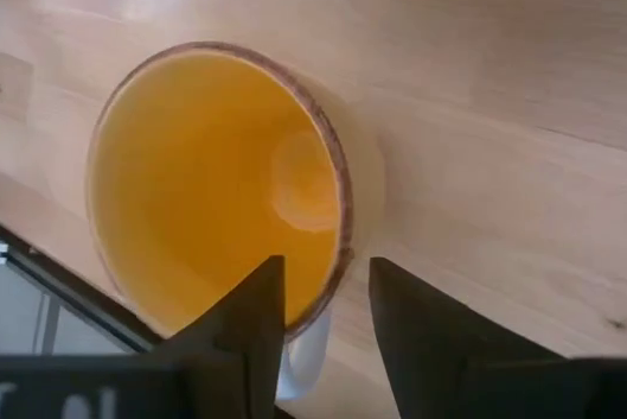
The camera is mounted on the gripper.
- How far forward, along the gripper's axis, is the yellow mug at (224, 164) from the tips of the jaws? Report lengths in centimeters. Answer in a sentence.
- Moving straight along its axis, the tool tip reaches the level of the yellow mug after 6.5 cm.
- As the gripper's camera sees it, which way, up or down, to aim at the yellow mug? Answer in a sentence.
- In the gripper's camera frame, the direction toward the yellow mug is up.
- From the jaws, how far left or right is the yellow mug? Report lengths in centimeters. Answer in a sentence.
- The lateral move that lines the hand up with the yellow mug is 4.1 cm to the left.
